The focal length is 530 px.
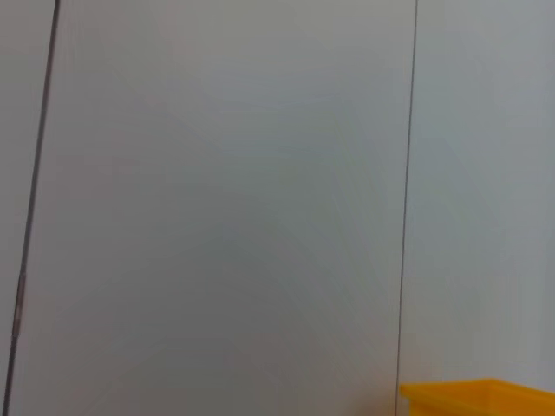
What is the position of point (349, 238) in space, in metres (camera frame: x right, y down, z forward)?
(0.082, 0.030, 0.558)

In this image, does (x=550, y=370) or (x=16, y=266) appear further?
(x=550, y=370)

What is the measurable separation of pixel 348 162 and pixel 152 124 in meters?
0.219

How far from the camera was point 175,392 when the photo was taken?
440 mm

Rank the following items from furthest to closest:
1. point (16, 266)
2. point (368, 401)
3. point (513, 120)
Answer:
point (513, 120) → point (368, 401) → point (16, 266)

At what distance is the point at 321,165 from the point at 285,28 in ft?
0.460

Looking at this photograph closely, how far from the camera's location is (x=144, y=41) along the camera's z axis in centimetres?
44.0

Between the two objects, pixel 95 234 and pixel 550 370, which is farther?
pixel 550 370

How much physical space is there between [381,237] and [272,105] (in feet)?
0.635

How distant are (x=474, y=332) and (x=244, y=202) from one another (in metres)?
0.376

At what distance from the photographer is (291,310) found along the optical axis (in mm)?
511

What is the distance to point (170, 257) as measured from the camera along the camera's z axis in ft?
1.451

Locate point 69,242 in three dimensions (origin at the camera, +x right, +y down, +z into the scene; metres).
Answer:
(-0.151, 0.024, 0.399)

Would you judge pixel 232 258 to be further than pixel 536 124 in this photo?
No

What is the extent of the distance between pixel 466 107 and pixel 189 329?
46.4 cm

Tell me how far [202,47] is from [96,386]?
29.5cm

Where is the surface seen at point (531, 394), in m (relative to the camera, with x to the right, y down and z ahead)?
(0.266, 0.189, 0.545)

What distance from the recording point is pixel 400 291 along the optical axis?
59.9 cm

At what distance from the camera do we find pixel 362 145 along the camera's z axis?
574 mm

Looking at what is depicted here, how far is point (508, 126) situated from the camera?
0.741 meters

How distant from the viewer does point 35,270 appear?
387 mm

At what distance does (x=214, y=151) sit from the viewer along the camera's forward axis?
0.471 metres

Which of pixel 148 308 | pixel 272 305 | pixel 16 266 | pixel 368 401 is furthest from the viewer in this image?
pixel 368 401
